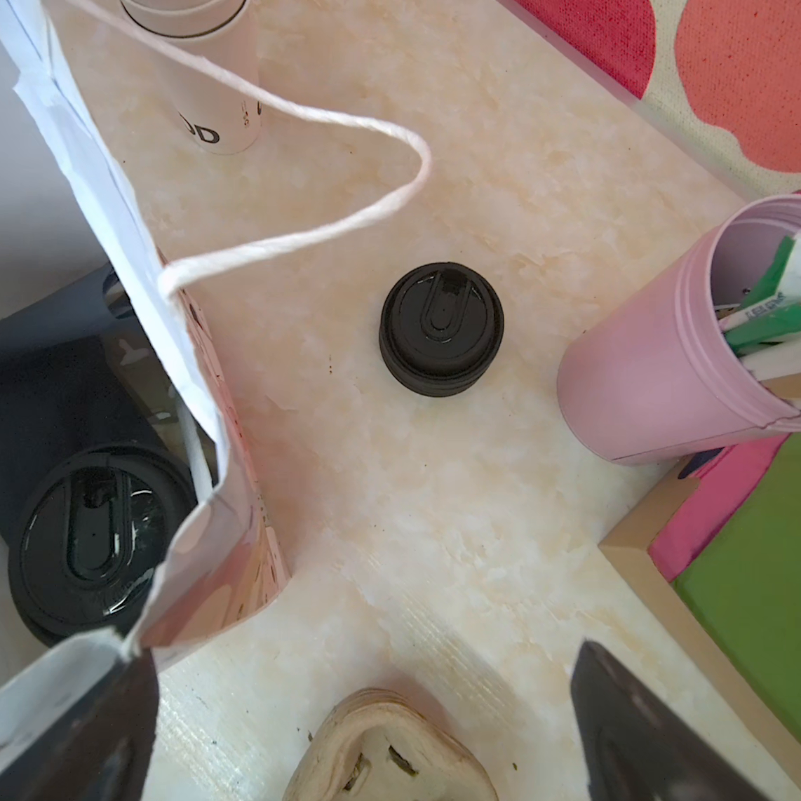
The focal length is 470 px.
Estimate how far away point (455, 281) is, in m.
0.337
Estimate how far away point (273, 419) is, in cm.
35.5
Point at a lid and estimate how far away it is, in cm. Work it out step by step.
Pixel: (443, 308)
Opposite edges: (385, 301), (494, 356)
Size in the image = √((494 - 385)² + (356 - 301)²) = 122 px
Actual size ≈ 8.6 cm
Depth = focal length · actual size / size in the image = 470 · 8.6 / 122 = 33.1 cm
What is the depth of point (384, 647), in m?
0.323
